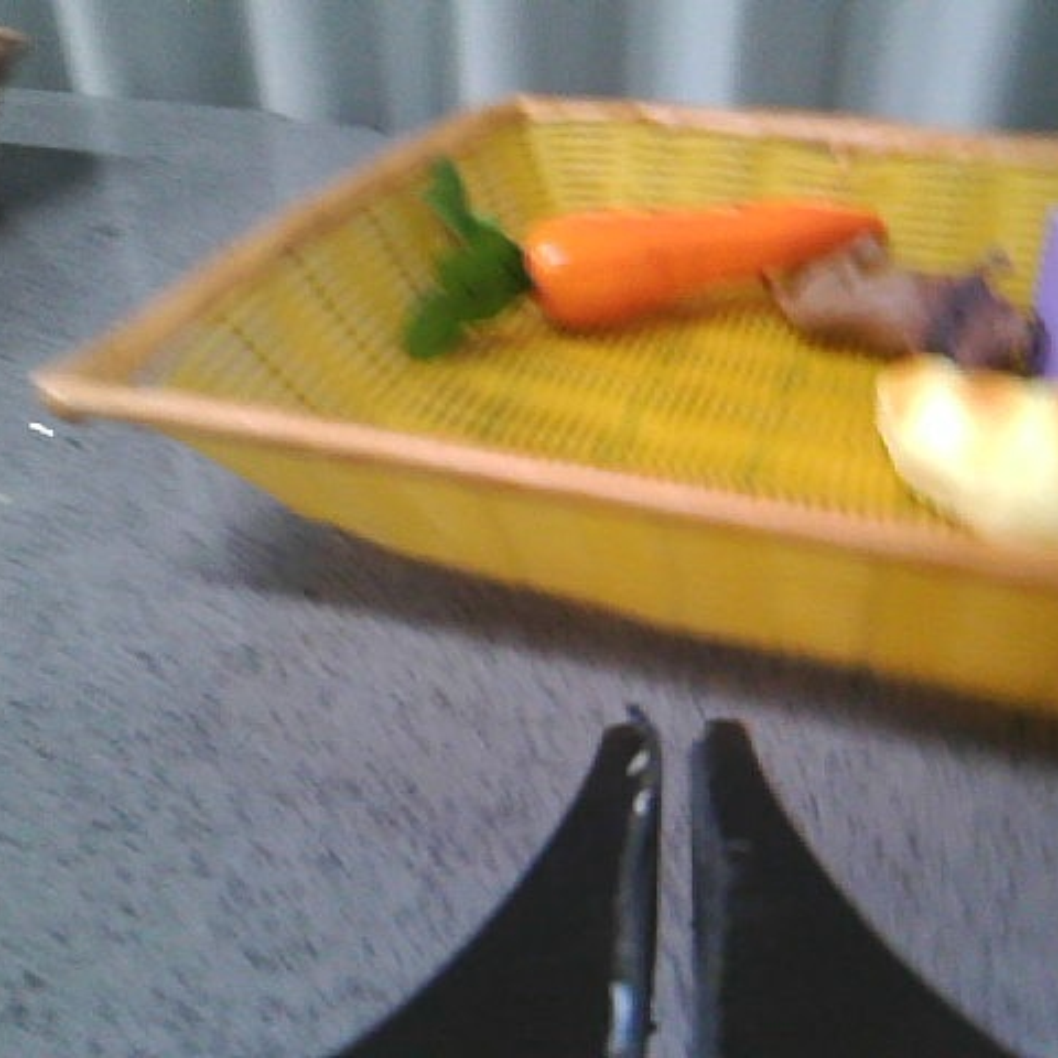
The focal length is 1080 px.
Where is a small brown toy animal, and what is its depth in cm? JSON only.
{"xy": [849, 298], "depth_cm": 39.6}
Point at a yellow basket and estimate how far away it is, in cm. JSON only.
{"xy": [776, 534], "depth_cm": 20.9}
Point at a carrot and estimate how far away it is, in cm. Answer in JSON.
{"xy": [600, 265], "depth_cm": 40.2}
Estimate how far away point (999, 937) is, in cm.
21.2
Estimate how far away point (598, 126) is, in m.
0.467
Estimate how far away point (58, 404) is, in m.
0.264
